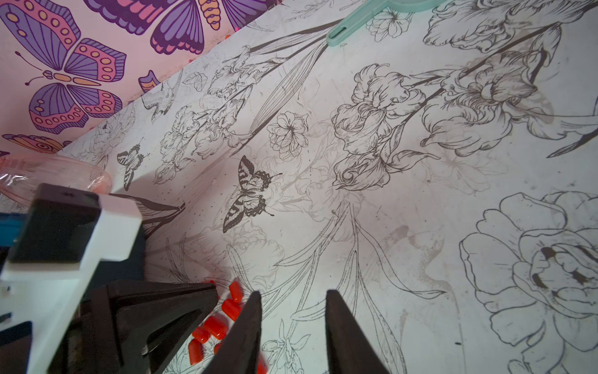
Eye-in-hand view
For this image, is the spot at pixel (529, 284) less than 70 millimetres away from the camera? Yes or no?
no

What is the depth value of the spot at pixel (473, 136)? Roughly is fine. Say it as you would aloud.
one hundred seventy-eight millimetres

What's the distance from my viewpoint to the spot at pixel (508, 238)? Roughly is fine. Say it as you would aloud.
one hundred forty-nine millimetres

